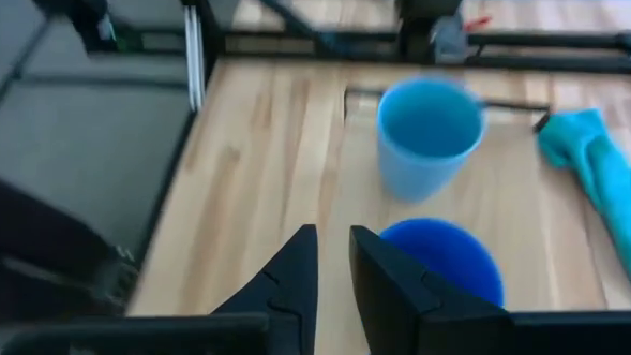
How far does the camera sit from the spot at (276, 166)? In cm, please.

54.0

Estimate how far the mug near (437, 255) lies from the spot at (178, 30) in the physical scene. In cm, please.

65.2

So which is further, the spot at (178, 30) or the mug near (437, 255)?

spot at (178, 30)

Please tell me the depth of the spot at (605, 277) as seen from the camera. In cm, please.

43.0

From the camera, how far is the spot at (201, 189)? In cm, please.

53.4

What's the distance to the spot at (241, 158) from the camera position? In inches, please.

21.8

